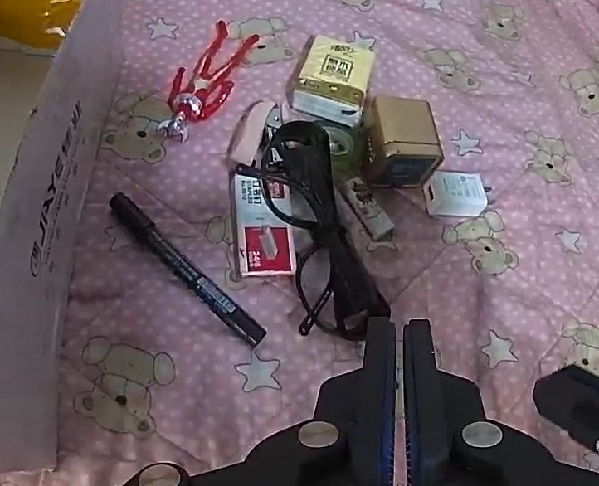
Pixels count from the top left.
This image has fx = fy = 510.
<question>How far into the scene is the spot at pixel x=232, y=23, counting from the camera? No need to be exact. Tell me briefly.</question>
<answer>I'd estimate 42 cm.</answer>
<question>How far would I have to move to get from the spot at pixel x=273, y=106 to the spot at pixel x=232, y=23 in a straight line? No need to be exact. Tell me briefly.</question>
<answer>About 11 cm apart.</answer>
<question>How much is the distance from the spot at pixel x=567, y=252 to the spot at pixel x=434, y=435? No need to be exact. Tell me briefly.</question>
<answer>Approximately 37 cm.</answer>
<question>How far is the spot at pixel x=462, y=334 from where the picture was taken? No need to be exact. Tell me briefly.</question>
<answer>Around 34 cm.</answer>
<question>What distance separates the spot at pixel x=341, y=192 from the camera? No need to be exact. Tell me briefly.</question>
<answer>That's 37 cm.</answer>
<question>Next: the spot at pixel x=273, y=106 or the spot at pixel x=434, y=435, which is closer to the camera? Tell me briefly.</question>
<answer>The nearer one is the spot at pixel x=434, y=435.</answer>
